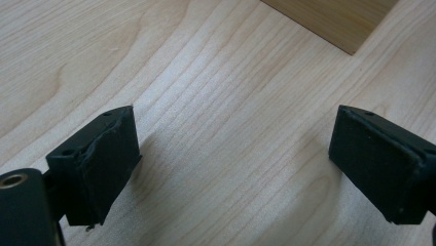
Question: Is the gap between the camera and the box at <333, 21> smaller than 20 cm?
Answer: yep

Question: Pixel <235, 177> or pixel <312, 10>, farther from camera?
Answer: pixel <312, 10>

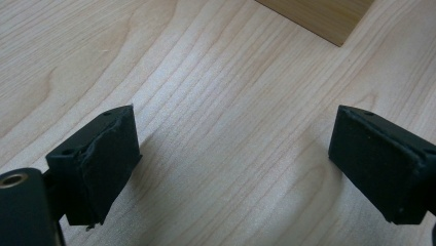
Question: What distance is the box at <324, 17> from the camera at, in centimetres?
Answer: 11.5 cm

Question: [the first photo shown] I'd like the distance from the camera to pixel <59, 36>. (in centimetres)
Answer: 12.6 cm

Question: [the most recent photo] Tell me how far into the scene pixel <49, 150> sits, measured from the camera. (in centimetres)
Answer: 9.9 cm

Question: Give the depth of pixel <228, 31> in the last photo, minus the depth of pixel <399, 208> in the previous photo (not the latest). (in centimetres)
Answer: 6.4 cm

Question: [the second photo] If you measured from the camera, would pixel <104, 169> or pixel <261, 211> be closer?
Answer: pixel <104, 169>

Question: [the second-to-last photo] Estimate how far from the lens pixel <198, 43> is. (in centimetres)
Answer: 12.4 cm

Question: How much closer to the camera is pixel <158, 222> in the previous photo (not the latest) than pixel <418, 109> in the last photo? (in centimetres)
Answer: 2.1 cm

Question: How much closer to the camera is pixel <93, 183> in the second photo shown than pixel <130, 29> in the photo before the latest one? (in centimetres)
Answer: 6.6 cm

